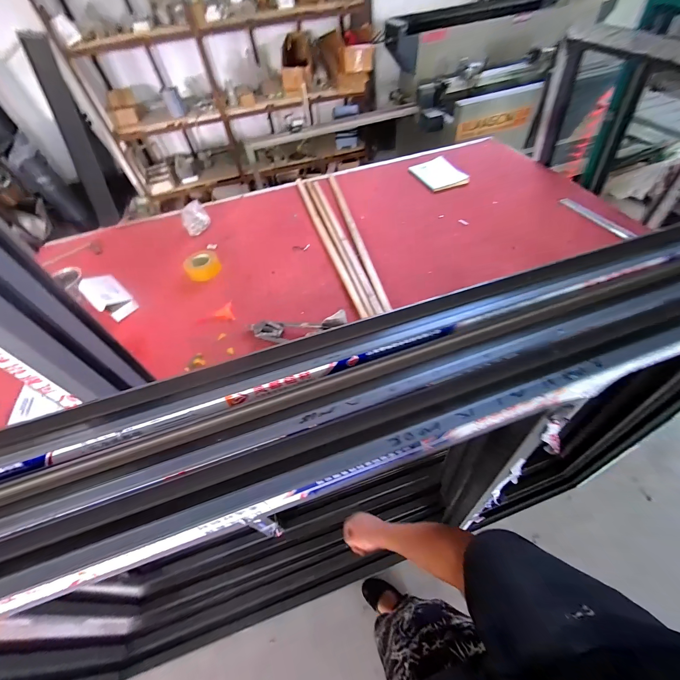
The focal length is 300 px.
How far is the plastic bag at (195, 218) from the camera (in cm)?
134.1
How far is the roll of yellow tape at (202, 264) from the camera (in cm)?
117.9
